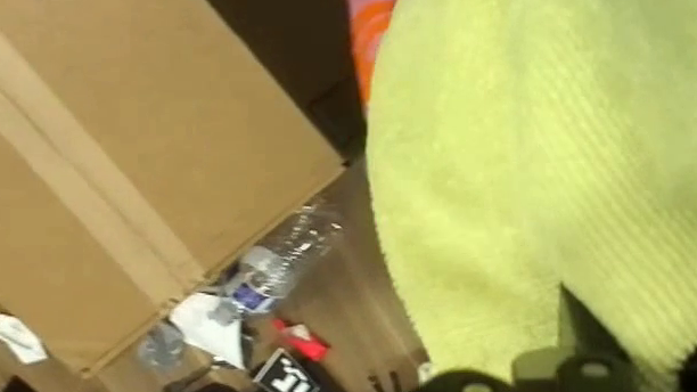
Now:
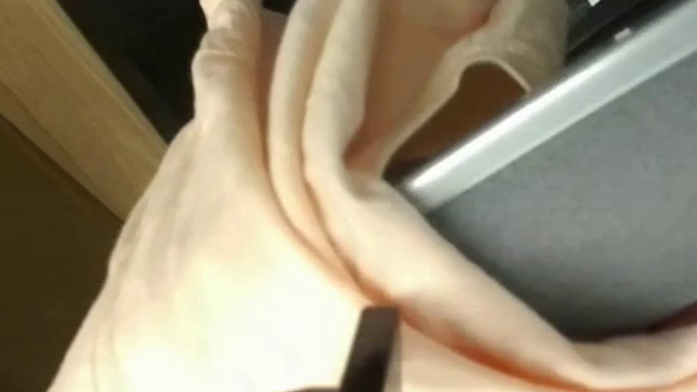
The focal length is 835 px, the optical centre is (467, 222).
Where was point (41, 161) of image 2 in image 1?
out of view
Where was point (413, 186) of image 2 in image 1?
out of view
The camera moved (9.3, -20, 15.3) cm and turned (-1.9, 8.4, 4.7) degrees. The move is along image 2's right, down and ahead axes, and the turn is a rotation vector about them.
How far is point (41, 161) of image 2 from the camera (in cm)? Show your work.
Same point in image 1: out of view, so can't triangulate
Depth by eye ≈ 59.2 cm
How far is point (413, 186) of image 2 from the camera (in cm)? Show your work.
Same point in image 1: out of view, so can't triangulate
Depth by eye ≈ 16.8 cm
